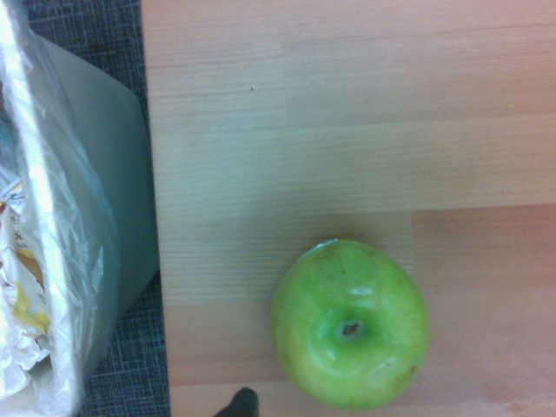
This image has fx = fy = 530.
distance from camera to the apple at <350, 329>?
About 21.0 cm from the camera.
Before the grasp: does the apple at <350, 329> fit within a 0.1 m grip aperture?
yes
